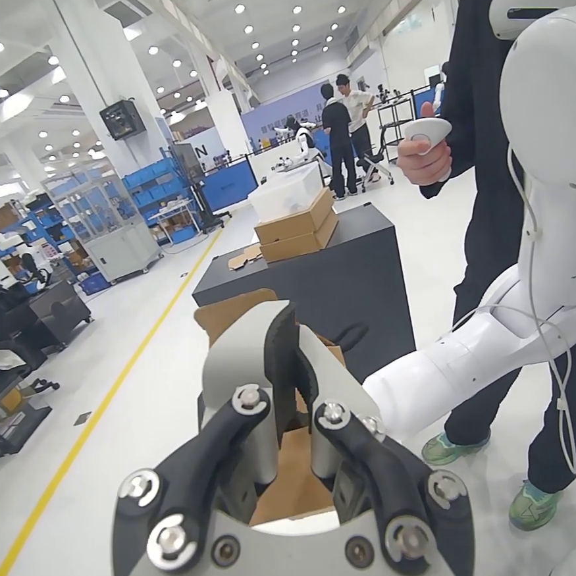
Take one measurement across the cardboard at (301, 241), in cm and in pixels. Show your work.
True span ≈ 28.2 cm
Opposite edges: (264, 258), (335, 226)
Apparent span = √((335 − 264)² + (258 − 226)²) = 78 px
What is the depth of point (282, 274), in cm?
106.5
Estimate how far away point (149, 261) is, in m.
5.304
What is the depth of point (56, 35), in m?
4.043
